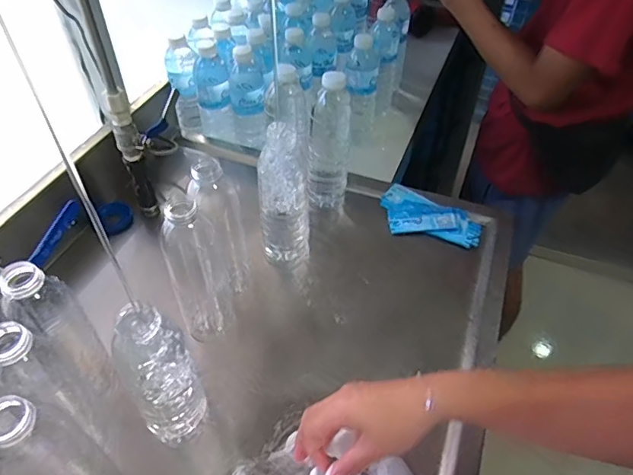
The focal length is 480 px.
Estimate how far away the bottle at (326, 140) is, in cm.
70.0
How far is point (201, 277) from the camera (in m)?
0.529
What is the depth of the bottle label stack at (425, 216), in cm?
74.4
